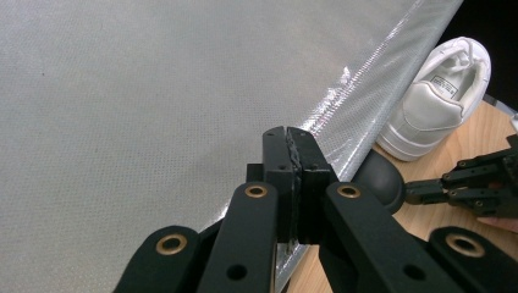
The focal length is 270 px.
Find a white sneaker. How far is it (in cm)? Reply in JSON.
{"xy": [461, 53], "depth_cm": 34.5}
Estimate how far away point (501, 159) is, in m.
0.267
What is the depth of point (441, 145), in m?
0.382
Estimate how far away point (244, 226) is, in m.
0.063
